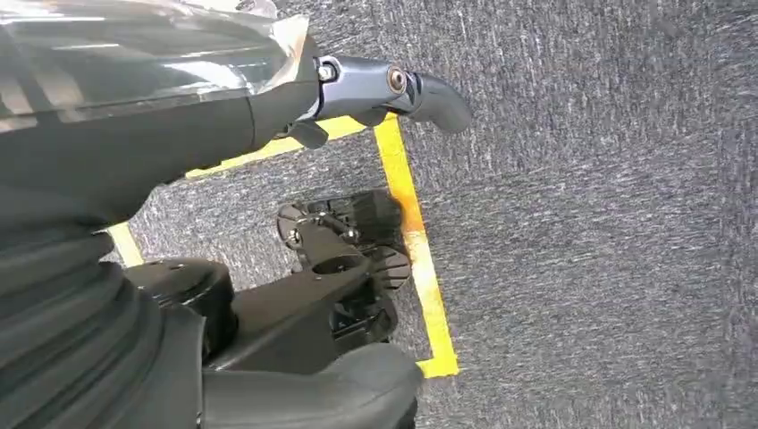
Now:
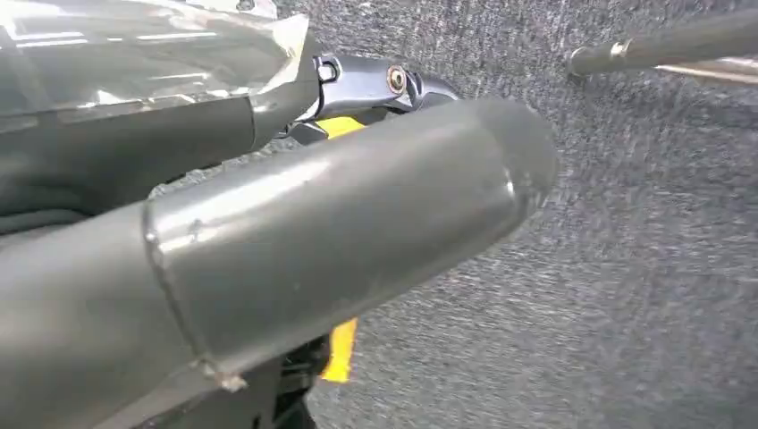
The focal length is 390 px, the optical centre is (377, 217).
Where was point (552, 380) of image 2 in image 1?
[688, 292]
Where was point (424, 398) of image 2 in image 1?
[548, 362]
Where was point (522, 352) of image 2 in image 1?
[636, 273]
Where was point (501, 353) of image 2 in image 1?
[611, 283]
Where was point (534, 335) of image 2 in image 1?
[642, 248]
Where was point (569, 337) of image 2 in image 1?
[685, 235]
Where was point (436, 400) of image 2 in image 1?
[563, 360]
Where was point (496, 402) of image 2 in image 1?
[632, 340]
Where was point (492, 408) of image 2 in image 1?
[632, 348]
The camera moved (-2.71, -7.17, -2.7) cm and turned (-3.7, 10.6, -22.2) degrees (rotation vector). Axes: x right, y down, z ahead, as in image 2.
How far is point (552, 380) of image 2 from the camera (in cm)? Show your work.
In image 1: (688, 292)
Lens distortion: small
With the camera's turn undone = (688, 292) rotated by (3.7, -10.6, 22.2) degrees = (543, 345)
Parallax in y = 345 - 380 = -35 px
Pixels from centre = 345 - 217 = 128 px
Depth = (focal length · move down - pixels from centre · move ahead) / parallax = (390 · (-7.17) - 128 · (-2.7)) / (-35) = (-2796.3 - (-345.6)) / (-35) = -2450.7 / (-35) = 70.0 cm
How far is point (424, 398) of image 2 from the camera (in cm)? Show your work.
In image 1: (548, 362)
Lens distortion: small
With the camera's turn undone = (548, 362) rotated by (3.7, -10.6, 22.2) degrees = (410, 365)
Parallax in y = 365 - 398 = -33 px
Pixels from centre = 365 - 217 = 148 px
Depth = (focal length · move down - pixels from centre · move ahead) / parallax = (390 · (-7.17) - 148 · (-2.7)) / (-33) = (-2796.3 - (-399.6)) / (-33) = -2396.7 / (-33) = 72.6 cm
